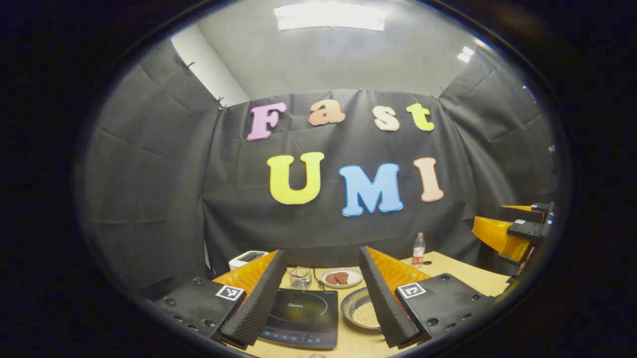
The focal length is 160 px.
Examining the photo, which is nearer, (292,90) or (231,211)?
(231,211)

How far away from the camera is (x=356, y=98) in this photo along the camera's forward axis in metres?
1.06

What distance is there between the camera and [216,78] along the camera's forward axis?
4.586 feet

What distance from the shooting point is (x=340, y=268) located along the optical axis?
2.481ft

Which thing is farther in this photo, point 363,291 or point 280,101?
point 280,101

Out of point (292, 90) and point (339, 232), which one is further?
point (292, 90)

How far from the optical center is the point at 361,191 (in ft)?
2.97

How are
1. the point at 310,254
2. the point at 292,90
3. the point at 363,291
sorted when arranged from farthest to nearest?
the point at 292,90, the point at 310,254, the point at 363,291

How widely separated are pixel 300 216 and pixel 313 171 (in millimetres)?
308

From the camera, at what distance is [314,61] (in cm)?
175.9

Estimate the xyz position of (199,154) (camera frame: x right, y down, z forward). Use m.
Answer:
(-0.881, -0.227, 0.910)

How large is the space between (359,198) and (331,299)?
2.087ft

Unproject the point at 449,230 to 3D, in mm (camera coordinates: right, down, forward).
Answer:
(871, 370, 763)

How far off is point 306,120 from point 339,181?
1.796ft

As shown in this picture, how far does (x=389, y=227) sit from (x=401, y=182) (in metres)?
0.32

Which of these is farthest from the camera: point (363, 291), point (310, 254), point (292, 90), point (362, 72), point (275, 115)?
point (292, 90)

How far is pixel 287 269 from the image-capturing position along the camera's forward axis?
2.654ft

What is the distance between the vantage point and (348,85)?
2249 millimetres

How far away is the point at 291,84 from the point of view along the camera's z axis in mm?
2253

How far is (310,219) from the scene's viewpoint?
0.90 metres

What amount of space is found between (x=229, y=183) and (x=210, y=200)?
0.701ft

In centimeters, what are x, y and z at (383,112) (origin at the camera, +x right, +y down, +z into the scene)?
(47.4, -59.0, 100.7)

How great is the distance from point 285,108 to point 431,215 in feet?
4.43
